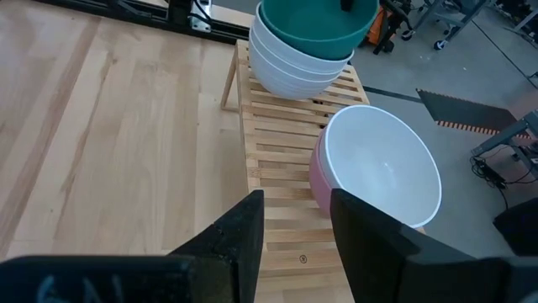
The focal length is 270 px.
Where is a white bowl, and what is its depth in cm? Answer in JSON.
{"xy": [376, 159], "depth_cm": 35.0}
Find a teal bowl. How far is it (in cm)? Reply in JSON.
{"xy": [324, 30], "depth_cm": 41.7}
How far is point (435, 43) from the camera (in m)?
3.55
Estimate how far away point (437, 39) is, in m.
3.76
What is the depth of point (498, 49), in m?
4.33
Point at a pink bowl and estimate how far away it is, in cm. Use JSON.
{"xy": [320, 186], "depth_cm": 29.2}
